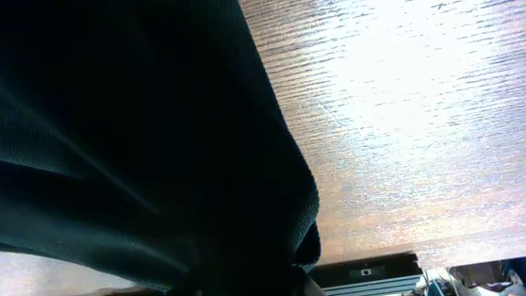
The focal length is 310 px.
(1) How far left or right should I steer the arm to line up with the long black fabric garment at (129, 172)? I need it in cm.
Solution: 5.3 left
